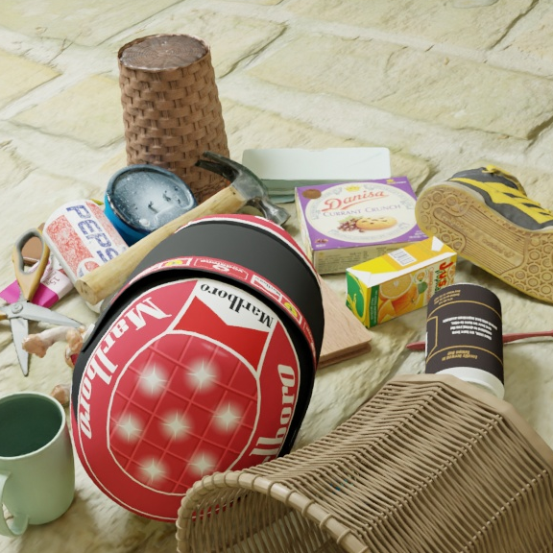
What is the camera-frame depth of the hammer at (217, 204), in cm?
103.0
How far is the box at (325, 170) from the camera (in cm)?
118.1
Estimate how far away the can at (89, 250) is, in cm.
103.6
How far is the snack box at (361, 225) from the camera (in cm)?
108.5
